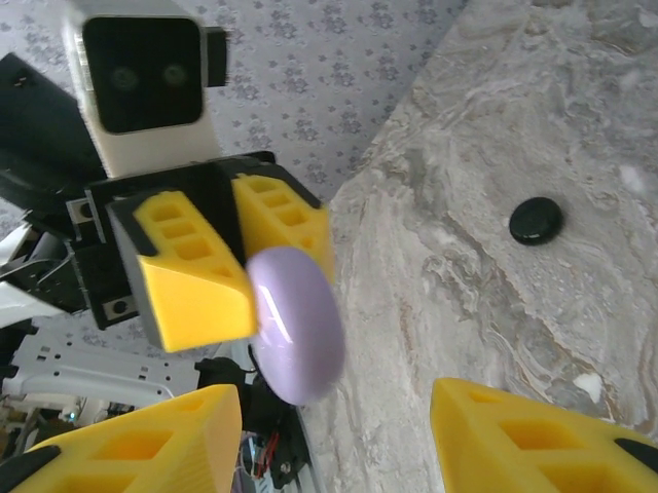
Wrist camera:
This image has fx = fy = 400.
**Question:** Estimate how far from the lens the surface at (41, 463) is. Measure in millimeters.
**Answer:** Looks like 60 mm.

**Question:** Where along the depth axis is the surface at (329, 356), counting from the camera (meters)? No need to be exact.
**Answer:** Roughly 0.11 m.

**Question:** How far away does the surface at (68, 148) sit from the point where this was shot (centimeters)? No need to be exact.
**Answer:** Looks like 22 cm.

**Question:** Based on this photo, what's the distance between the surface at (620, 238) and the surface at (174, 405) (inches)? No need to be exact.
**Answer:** Approximately 15 in.

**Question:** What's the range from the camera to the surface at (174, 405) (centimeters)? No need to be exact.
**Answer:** Maybe 8 cm.

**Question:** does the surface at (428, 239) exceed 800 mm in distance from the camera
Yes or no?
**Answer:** no

